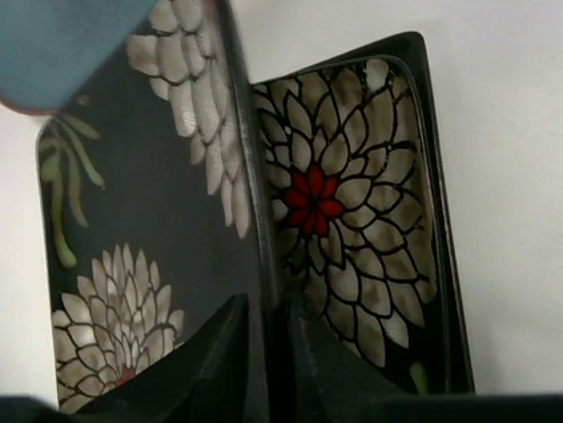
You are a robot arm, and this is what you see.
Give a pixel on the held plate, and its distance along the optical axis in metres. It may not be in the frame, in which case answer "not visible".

(145,222), 0.213m

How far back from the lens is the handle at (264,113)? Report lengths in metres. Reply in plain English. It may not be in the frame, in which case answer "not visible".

not visible

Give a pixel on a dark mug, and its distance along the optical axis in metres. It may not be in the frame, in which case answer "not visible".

not visible

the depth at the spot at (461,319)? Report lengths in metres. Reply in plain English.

0.182m, roughly.

